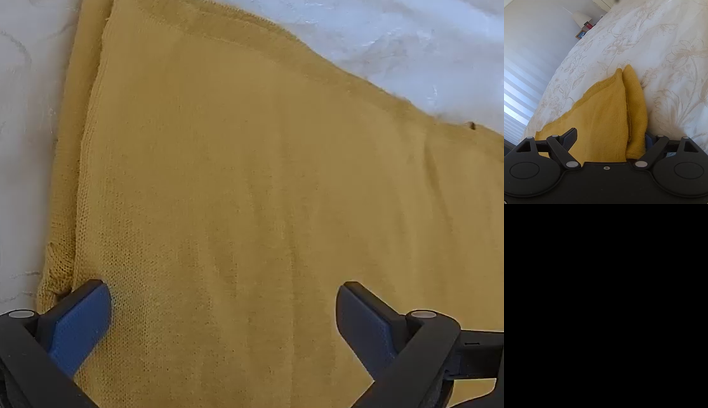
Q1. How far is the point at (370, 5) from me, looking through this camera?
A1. 34.9 cm

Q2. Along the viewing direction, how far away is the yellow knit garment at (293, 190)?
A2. 22.0 cm

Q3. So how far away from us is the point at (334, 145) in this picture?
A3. 25.0 cm

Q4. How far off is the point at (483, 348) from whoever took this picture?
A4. 9.2 cm

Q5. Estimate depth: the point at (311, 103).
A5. 25.6 cm

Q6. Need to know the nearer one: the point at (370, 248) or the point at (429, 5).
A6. the point at (370, 248)

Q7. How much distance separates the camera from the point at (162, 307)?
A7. 15.8 cm

